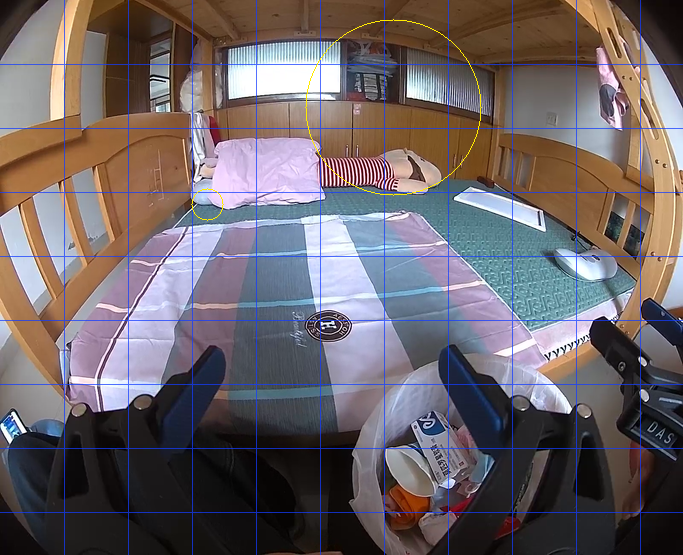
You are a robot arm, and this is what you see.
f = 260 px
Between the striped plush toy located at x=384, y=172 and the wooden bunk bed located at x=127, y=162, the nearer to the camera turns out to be the wooden bunk bed.
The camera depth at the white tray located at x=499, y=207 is 114.7 cm.
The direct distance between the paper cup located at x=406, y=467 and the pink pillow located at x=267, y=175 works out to 111.4 cm.
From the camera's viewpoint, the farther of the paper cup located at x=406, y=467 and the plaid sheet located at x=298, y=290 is the plaid sheet.
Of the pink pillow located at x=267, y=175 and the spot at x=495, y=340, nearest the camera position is the spot at x=495, y=340.
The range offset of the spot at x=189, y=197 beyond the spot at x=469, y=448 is 85.9 cm.
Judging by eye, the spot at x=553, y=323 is 44.7 cm from the camera.
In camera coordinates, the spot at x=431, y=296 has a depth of 54.1 cm.
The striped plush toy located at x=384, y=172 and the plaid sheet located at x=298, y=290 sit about 96.8 cm from each other.
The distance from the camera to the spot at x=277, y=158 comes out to 112.2 cm.
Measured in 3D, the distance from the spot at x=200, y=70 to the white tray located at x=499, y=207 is 193.0 cm.
